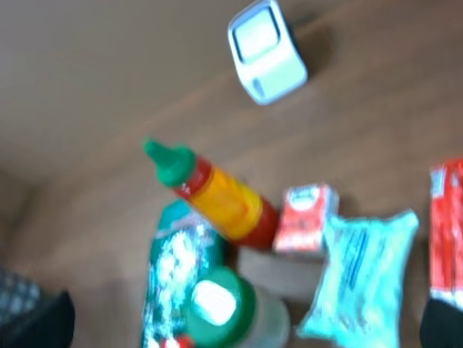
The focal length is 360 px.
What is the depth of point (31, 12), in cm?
60.4
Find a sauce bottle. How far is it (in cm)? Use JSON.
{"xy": [240, 212], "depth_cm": 35.9}
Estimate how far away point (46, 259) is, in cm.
73.2
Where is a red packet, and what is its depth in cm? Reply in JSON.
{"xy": [452, 271], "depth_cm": 27.5}
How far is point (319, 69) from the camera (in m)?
0.520
